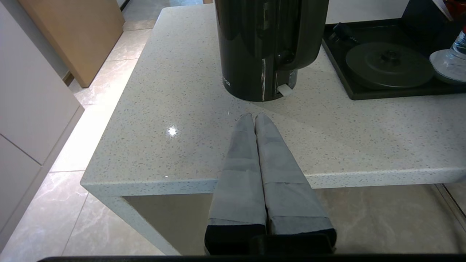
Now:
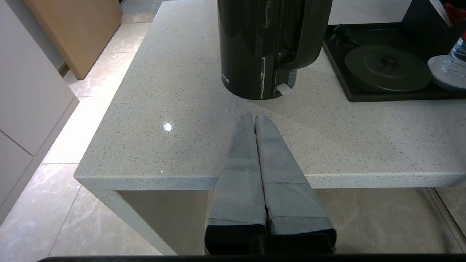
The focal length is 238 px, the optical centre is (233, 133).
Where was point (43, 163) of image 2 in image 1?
[51, 171]
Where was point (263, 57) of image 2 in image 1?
[263, 59]
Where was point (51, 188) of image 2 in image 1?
[59, 196]
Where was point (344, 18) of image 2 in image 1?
[343, 17]
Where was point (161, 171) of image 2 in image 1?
[166, 176]
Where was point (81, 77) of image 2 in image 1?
[86, 86]
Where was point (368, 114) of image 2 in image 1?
[371, 112]
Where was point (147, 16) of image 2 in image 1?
[148, 23]
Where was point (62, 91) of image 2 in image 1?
[67, 99]
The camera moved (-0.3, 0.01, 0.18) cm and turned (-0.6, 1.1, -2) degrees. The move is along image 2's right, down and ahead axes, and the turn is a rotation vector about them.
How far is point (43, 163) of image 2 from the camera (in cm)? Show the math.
Same point in image 1: (51, 171)
Lens distortion: small
With the camera's turn undone = (51, 171) rotated by (0.6, -1.1, 2) degrees = (43, 162)
Shift in y = 162 - 163 = -1 px, too small to triangulate
Depth by eye ~ 155.5 cm
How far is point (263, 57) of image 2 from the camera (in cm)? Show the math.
Same point in image 1: (263, 59)
Lens distortion: small
With the camera's turn undone = (263, 59) rotated by (0.6, -1.1, 2) degrees = (261, 57)
Shift in x = 261 - 263 = -2 px, too small to triangulate
Depth by eye ~ 33.4 cm
